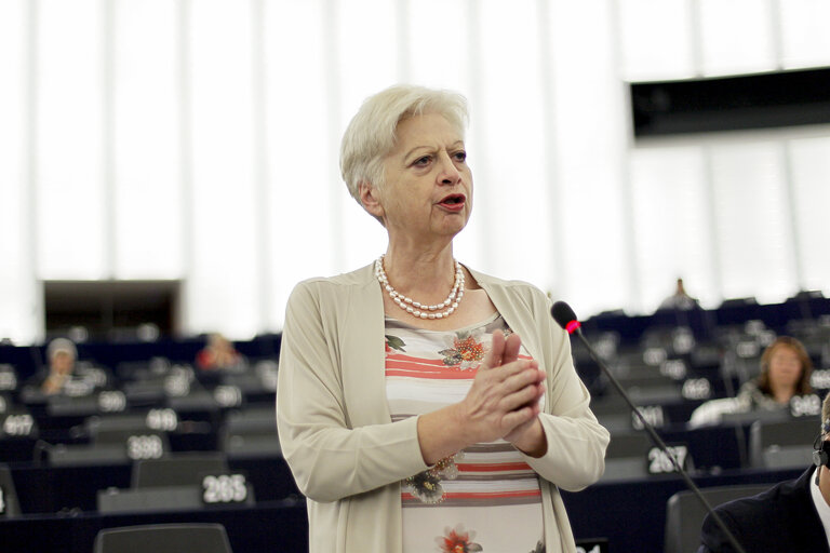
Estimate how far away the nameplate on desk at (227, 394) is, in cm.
918.8
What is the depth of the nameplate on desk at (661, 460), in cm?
447.3
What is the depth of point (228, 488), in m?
4.328
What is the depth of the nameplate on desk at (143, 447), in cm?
606.2
